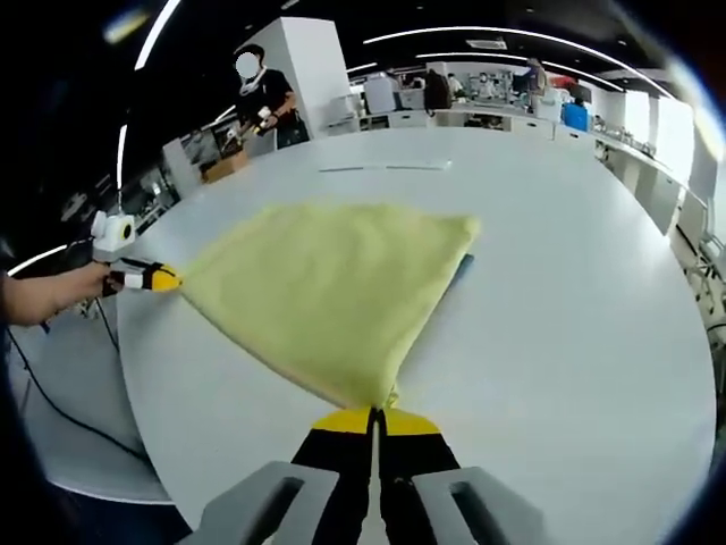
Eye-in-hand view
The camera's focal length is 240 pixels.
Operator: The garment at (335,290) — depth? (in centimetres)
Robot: 17.8
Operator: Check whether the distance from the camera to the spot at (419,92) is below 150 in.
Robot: yes
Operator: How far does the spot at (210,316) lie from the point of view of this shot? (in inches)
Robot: 8.2
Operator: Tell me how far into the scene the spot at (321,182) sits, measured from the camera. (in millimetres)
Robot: 444
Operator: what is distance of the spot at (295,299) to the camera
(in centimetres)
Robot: 18.4
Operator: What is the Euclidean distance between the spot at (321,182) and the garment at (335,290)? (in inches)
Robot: 14.1
